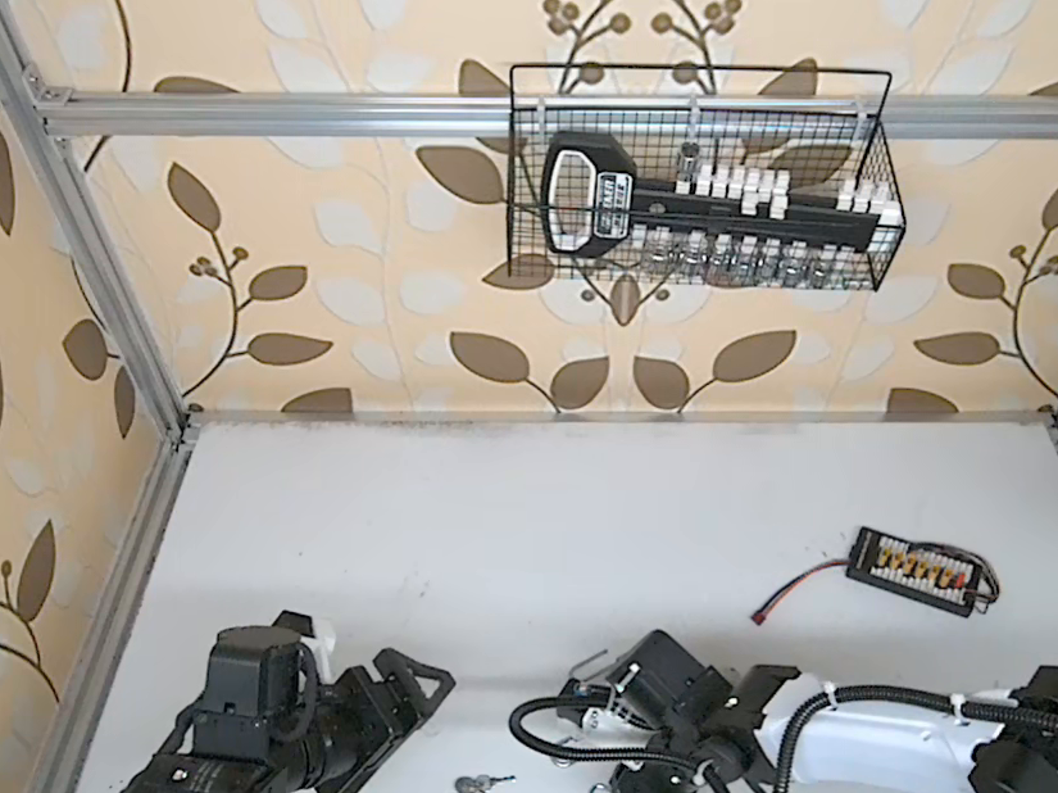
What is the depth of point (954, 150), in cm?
98.3
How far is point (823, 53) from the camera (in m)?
0.908
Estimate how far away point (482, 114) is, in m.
0.925
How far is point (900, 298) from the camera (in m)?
1.125
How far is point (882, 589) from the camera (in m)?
1.058
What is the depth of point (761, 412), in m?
1.266
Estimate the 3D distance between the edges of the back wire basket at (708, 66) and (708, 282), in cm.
21.9
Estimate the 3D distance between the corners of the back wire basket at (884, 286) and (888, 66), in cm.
20.3
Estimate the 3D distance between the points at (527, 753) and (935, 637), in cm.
54.8
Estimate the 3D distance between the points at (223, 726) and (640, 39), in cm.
71.2
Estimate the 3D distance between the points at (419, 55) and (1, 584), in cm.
65.6
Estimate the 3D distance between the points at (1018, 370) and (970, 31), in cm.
46.4
